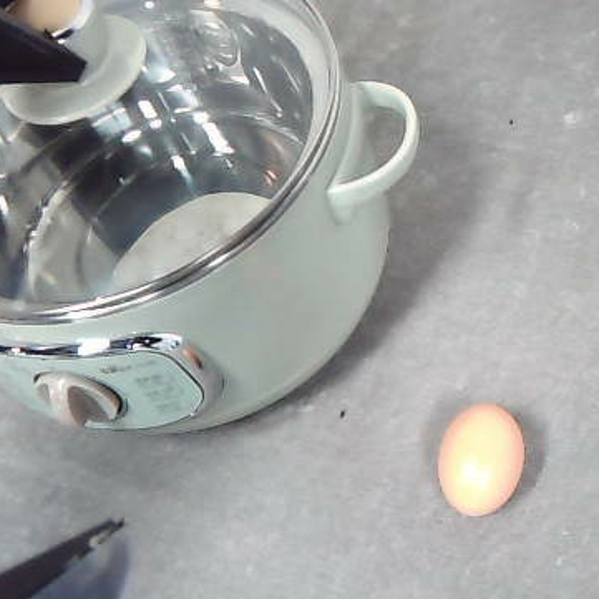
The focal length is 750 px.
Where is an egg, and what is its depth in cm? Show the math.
Position in the image: (480, 460)
Opposite edges: (482, 404), (482, 515)
Apparent size = 515 - 404 = 111 px
True size ≈ 5.6 cm
Distance = focal length * true size / apparent size = 750 * 5.6 / 111 = 37.8 cm
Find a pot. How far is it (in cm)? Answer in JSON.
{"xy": [292, 301], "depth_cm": 36.4}
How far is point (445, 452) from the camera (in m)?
0.379
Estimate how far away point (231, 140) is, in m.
0.452
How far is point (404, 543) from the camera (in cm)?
39.0
